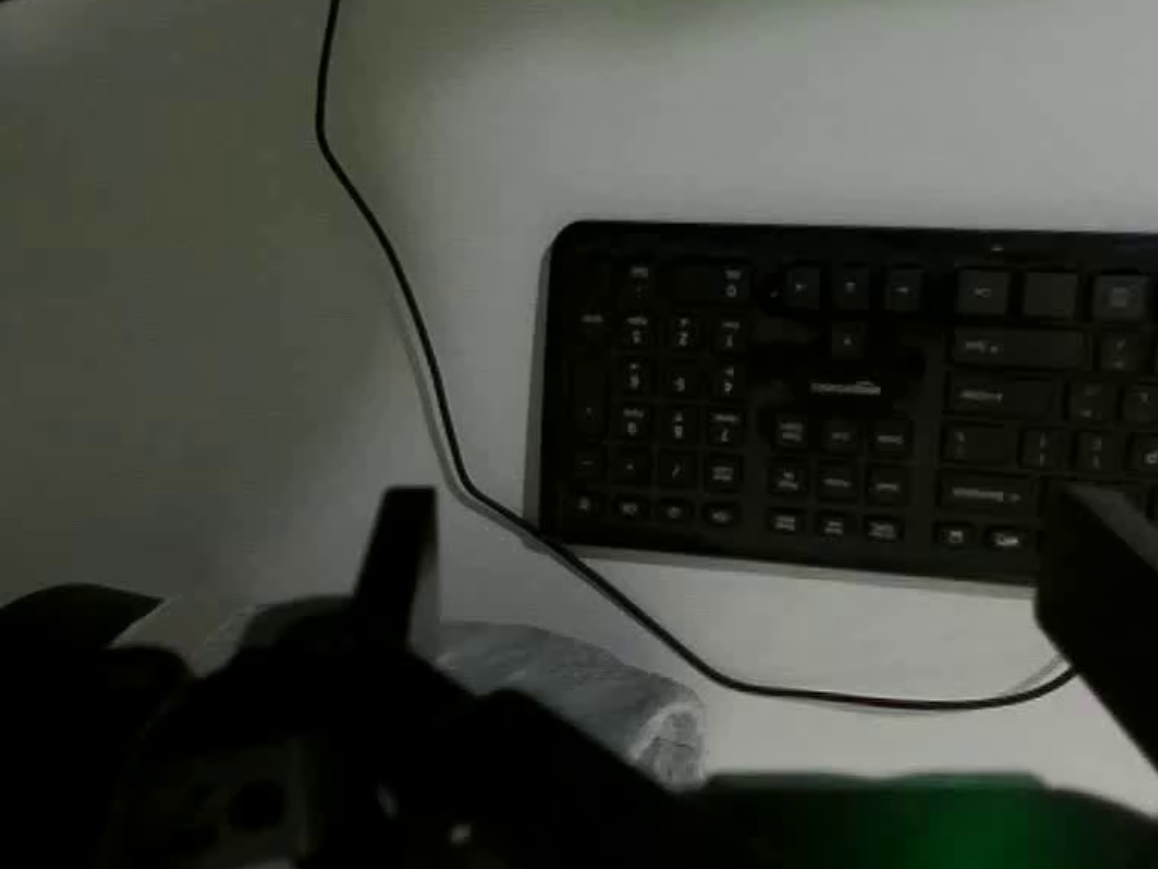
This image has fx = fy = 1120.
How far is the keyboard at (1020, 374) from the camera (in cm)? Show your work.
Actual size ~ 13.8 cm
Opposite edges: (1015, 582), (1025, 232)
Size in the image = sqrt((1025 - 1015)**2 + (582 - 232)**2) = 350 px
Depth = focal length * actual size / size in the image = 1120 * 13.8 / 350 = 44.2 cm
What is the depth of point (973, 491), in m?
0.45
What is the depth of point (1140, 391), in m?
0.43
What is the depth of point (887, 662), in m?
0.49
